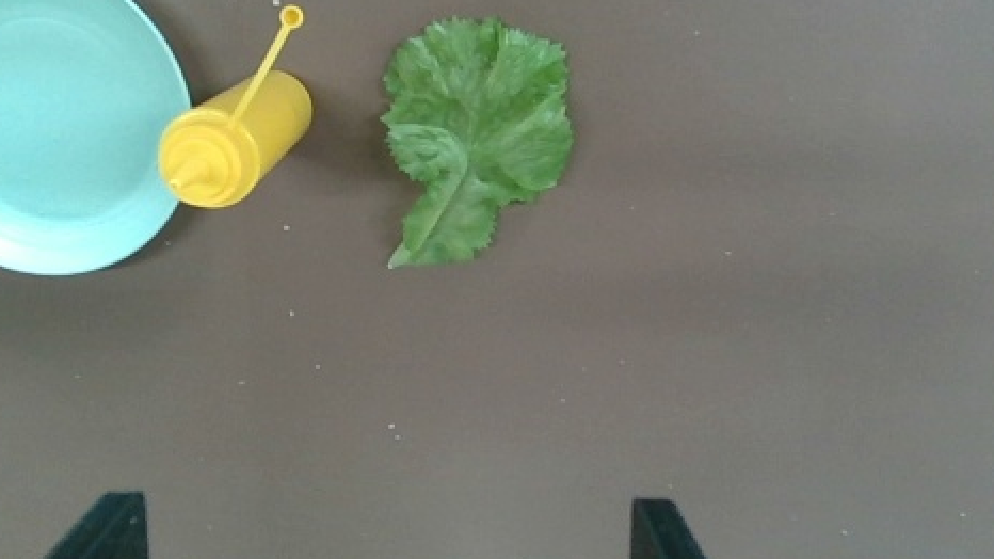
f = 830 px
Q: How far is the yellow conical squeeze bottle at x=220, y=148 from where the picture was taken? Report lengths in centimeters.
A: 36.7 cm
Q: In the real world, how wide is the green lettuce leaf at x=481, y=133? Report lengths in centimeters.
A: 11.0 cm
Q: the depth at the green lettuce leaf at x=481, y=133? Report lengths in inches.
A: 19.9 in
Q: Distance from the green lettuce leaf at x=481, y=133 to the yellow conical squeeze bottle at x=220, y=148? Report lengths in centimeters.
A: 18.6 cm
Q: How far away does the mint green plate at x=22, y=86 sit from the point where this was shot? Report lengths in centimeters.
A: 50.9 cm
